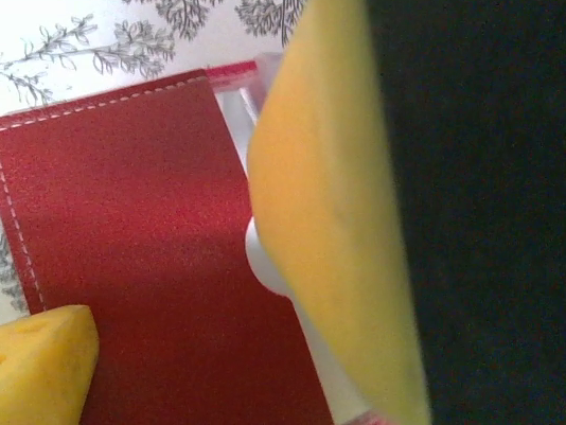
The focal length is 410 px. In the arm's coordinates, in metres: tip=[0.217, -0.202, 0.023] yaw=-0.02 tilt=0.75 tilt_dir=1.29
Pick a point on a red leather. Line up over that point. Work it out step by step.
Red leather: pixel (119, 186)
Going straight down, the gripper lands at: (231, 319)
Gap right in the picture ≈ -0.029 m
Gap up in the picture ≈ 0.032 m
Picture right, in the arm's axes = (cos(yaw), sin(yaw)) = (cos(-0.02), sin(-0.02)) = (1.000, -0.020)
Picture up, in the arm's axes = (-sin(yaw), cos(yaw)) = (0.020, 1.000)
Move = gap right · picture right + gap up · picture up = -0.029 · (1.000, -0.020) + 0.032 · (0.020, 1.000) = (-0.028, 0.033) m
Target = tip + move = (0.217, -0.202) + (-0.028, 0.033) = (0.189, -0.169) m
Distance to move = √((-0.028)² + 0.033²) = 0.043 m
Lined up before the move (within 0.02 m)? 0.043 ≥ 0.02, so no
